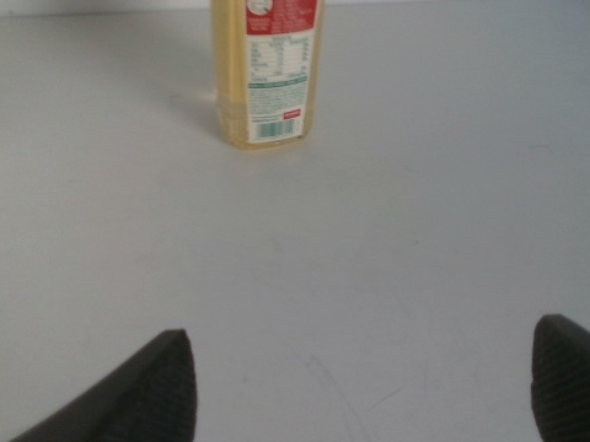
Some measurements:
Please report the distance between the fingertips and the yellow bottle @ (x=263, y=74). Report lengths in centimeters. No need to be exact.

Around 25 cm

